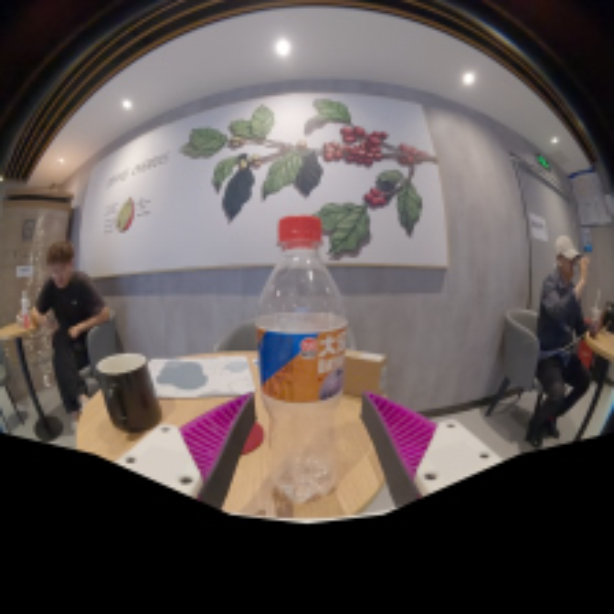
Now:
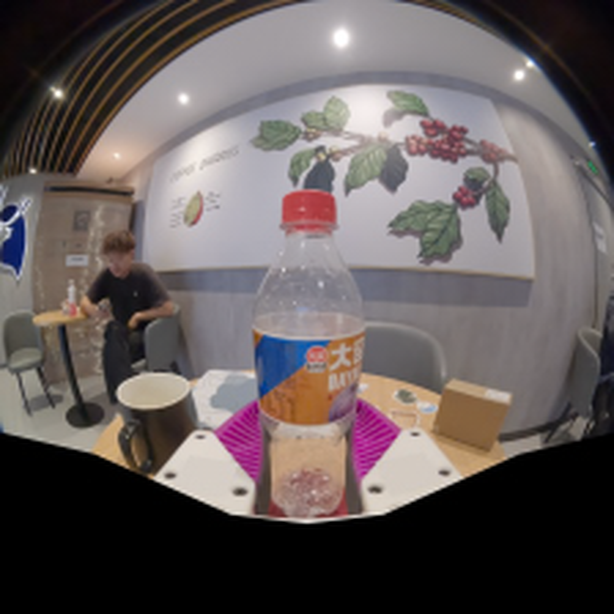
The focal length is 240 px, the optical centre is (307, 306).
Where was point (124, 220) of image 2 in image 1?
[62, 228]
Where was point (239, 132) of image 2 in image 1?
[171, 139]
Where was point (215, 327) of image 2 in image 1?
[147, 330]
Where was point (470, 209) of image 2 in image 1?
[379, 209]
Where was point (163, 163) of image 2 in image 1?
[100, 168]
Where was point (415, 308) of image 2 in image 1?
hidden
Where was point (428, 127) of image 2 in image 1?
[348, 134]
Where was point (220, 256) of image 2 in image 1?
[149, 260]
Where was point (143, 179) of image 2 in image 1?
[81, 185]
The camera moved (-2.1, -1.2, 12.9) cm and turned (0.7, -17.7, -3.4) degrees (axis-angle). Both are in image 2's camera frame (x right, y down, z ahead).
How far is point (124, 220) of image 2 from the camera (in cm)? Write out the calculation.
In image 1: (62, 228)
Lens distortion: too large to triangulate
Depth by eye ≈ 192.6 cm
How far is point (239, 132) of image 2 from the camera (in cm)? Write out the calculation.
In image 1: (171, 139)
Lens distortion: too large to triangulate
Depth by eye ≈ 131.7 cm
